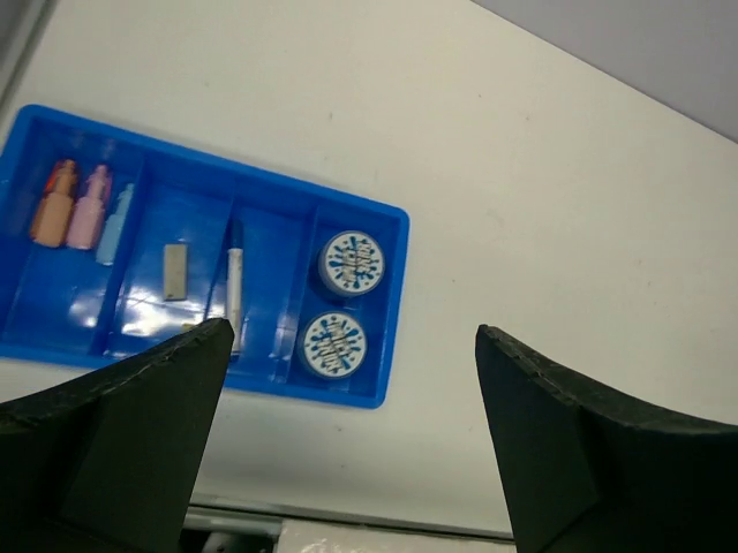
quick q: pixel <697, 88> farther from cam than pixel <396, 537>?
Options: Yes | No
Yes
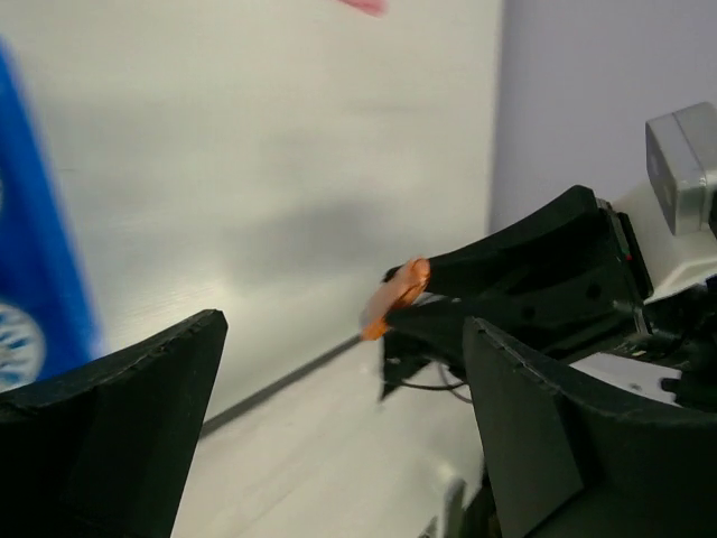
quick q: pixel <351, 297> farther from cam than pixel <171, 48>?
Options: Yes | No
Yes
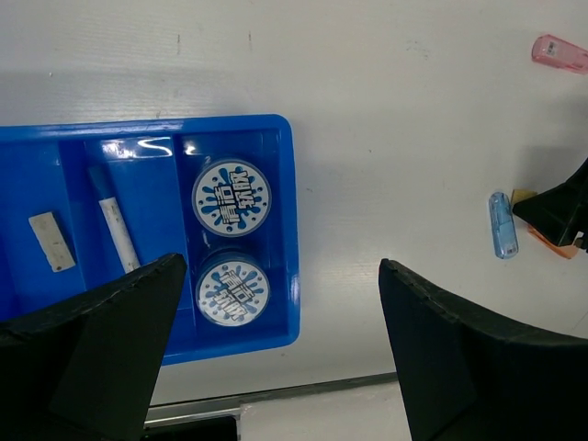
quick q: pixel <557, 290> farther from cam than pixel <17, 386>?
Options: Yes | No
Yes
